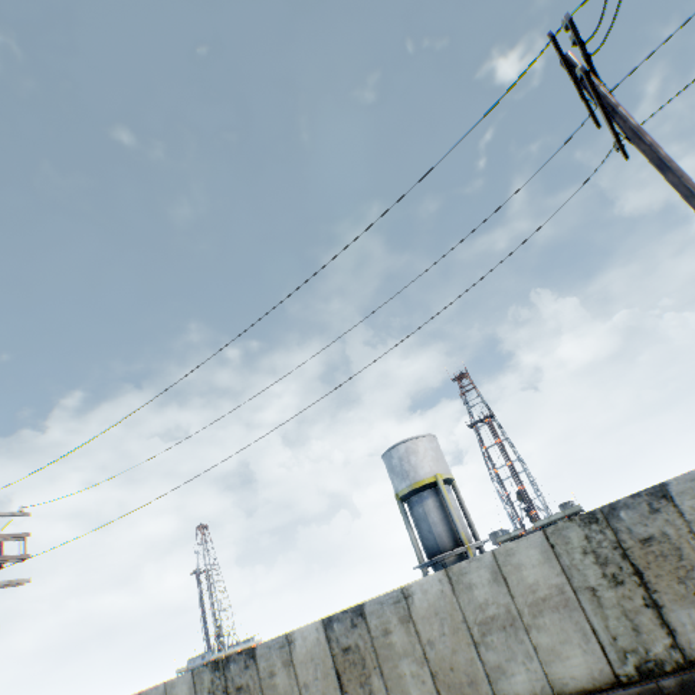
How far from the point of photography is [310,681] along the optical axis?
437 inches

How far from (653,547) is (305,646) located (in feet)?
28.1

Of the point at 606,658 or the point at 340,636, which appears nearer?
the point at 606,658

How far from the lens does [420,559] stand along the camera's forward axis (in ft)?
91.9

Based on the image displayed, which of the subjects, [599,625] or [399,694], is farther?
[399,694]

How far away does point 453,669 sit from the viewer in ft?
31.0

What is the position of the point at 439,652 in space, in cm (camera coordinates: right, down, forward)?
(208, 685, 971)

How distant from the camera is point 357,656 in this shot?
1065 cm

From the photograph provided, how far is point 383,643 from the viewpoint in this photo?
34.2 ft

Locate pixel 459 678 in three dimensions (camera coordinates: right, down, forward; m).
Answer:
(2.45, 7.19, 9.33)

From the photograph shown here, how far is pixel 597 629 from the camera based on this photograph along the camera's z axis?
27.3 feet

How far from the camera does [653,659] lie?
25.4ft

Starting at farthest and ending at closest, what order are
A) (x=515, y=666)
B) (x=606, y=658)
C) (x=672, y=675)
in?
(x=515, y=666) → (x=606, y=658) → (x=672, y=675)

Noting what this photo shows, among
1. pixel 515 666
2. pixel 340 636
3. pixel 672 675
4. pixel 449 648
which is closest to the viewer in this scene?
pixel 672 675

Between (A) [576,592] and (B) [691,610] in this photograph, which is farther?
(A) [576,592]

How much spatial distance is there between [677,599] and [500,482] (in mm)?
74229

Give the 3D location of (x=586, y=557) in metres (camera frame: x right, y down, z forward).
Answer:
(4.87, 4.31, 8.81)

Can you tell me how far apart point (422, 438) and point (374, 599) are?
802 inches

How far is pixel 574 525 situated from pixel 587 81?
7.95 meters

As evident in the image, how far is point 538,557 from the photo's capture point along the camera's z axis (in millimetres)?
9259

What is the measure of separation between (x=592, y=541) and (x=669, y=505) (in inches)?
63.2

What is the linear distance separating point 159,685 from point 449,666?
9512 mm

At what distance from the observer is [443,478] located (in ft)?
96.4
